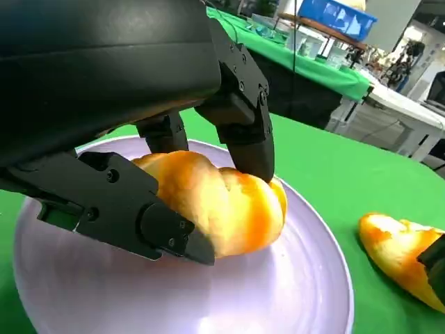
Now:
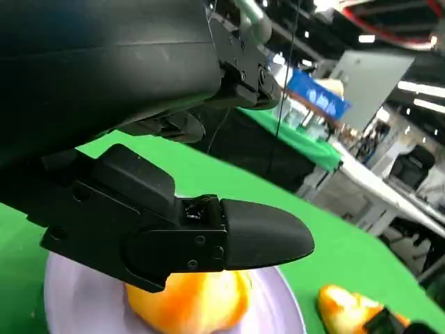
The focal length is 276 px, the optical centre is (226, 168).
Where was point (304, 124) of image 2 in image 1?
[324, 55]
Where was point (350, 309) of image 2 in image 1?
[397, 234]
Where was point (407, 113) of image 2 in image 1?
[443, 26]
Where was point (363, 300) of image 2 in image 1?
[412, 226]
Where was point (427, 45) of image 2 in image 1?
out of view
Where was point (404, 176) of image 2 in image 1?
[443, 98]
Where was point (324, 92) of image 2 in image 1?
[344, 9]
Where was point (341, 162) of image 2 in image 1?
[370, 88]
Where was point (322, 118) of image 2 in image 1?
[344, 44]
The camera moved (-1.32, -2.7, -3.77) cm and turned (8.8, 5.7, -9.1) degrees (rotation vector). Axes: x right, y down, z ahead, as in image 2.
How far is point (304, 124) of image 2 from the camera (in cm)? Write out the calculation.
Match in image 1: (324, 55)
Lens distortion: small
With the camera's turn undone = (324, 55) rotated by (-8.8, -5.7, 9.1) degrees = (303, 118)
Parallax in y = 118 − 124 = -6 px, too small to triangulate
Estimated depth ≈ 96.1 cm
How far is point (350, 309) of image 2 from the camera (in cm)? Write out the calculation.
Match in image 1: (397, 234)
Lens distortion: small
With the camera's turn undone = (397, 234) rotated by (-8.8, -5.7, 9.1) degrees = (354, 301)
Parallax in y = 301 − 309 = -8 px, too small to triangulate
Estimated depth ≈ 26.3 cm
